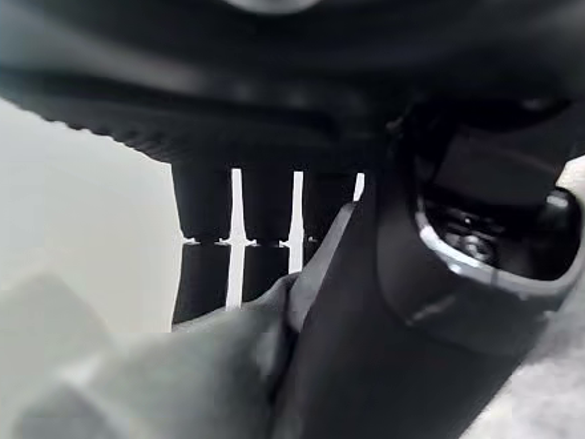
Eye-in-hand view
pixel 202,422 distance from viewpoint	4 in
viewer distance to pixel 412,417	3 in
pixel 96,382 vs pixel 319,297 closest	pixel 319,297
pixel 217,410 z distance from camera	4 in
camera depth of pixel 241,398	4 in
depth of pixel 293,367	3 in
